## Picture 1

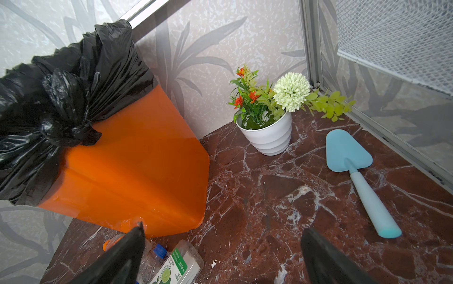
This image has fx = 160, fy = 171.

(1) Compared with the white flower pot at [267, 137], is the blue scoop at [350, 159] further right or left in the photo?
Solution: right
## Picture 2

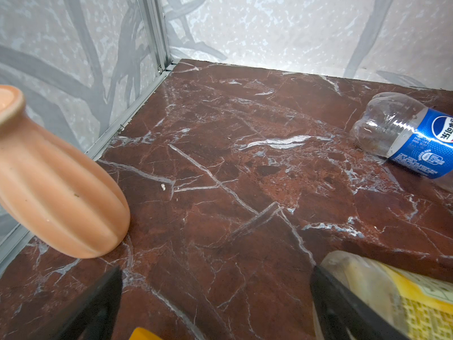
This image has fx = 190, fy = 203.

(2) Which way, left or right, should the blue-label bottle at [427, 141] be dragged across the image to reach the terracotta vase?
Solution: left
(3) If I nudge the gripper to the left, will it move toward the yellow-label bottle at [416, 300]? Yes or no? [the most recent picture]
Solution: no
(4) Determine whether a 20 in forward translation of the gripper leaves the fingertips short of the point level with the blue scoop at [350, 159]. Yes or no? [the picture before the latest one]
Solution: no
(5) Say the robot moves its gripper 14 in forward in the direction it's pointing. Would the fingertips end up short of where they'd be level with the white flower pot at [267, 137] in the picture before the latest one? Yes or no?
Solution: no
